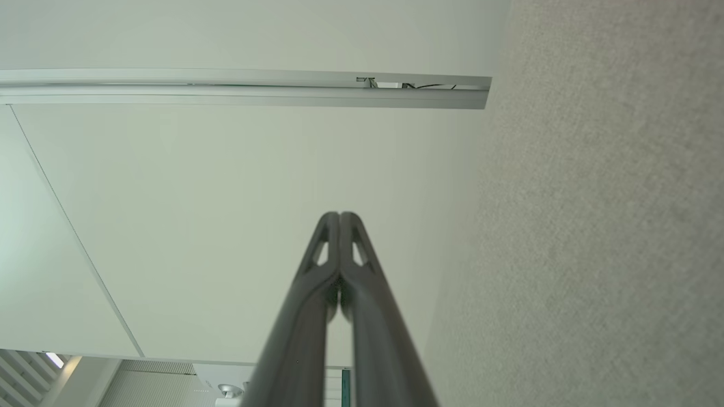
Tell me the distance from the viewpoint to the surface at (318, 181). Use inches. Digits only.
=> 30.7
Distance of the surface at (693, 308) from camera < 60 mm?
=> No.
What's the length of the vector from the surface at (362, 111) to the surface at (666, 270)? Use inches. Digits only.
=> 23.2
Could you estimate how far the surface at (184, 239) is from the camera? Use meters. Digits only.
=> 0.874
